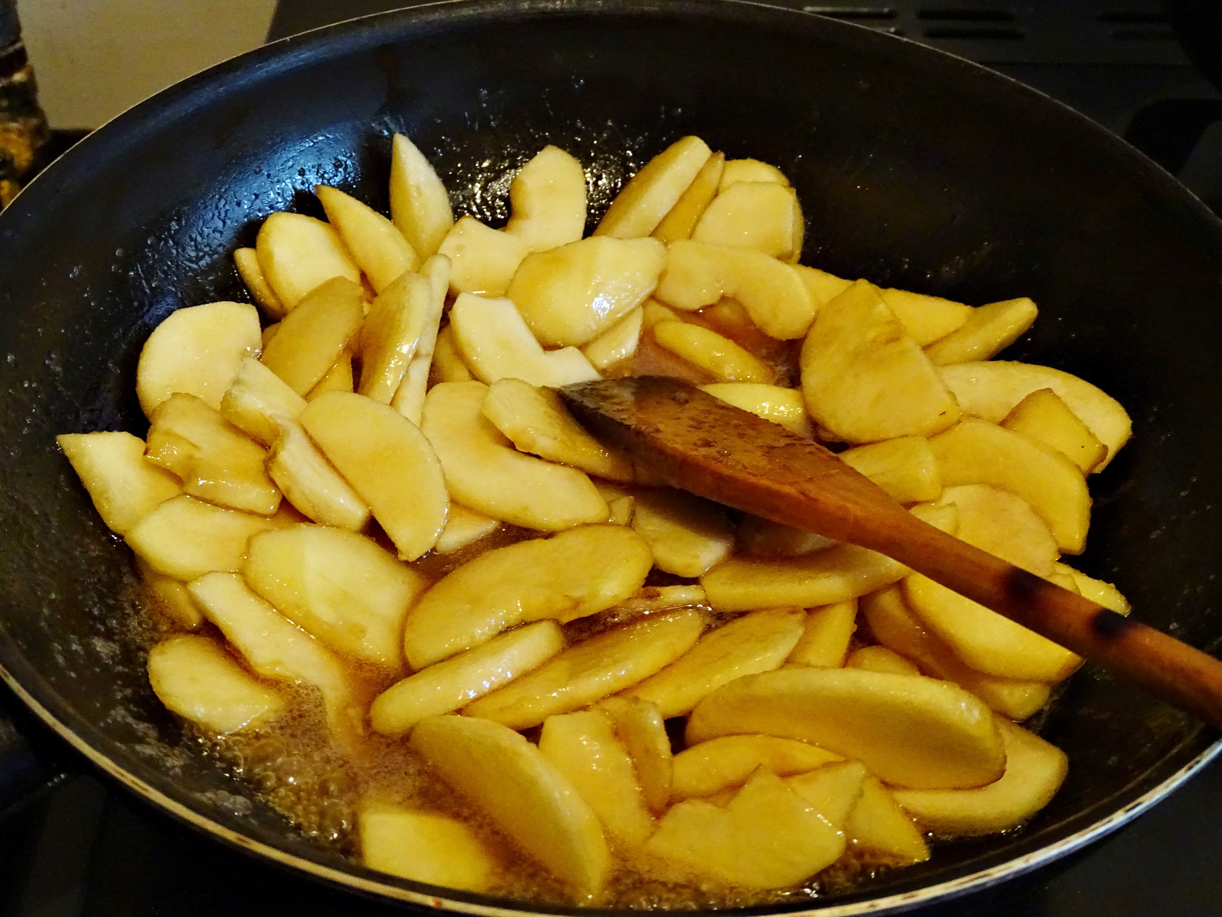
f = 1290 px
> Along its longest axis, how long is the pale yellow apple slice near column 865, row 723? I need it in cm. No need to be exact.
6 cm.
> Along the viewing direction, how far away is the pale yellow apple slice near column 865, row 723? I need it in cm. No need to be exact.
28 cm.
